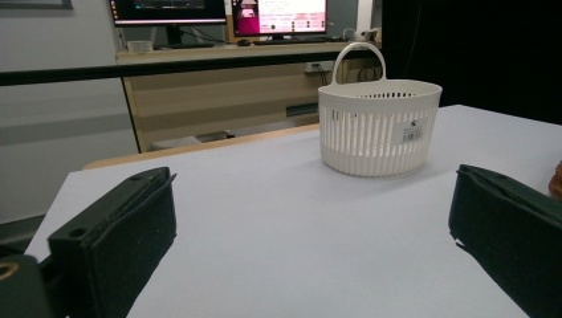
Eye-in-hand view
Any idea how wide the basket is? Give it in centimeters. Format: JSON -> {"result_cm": 14.1}
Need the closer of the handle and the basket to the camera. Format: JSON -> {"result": "basket"}
